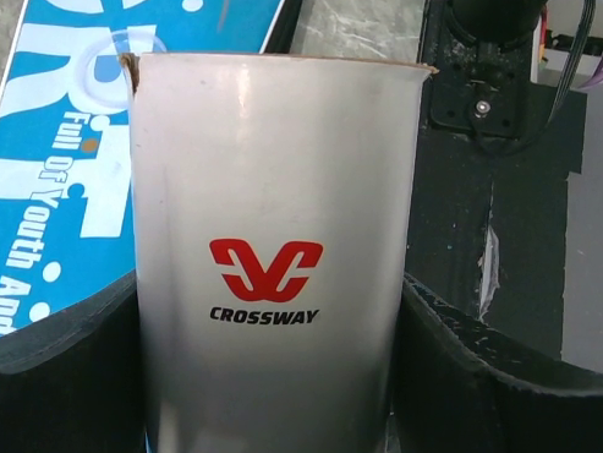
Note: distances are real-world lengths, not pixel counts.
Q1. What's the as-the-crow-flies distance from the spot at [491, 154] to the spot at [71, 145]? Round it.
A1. 29 cm

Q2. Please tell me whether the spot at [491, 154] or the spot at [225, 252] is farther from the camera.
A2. The spot at [491, 154]

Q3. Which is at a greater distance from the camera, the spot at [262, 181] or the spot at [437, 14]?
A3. The spot at [437, 14]

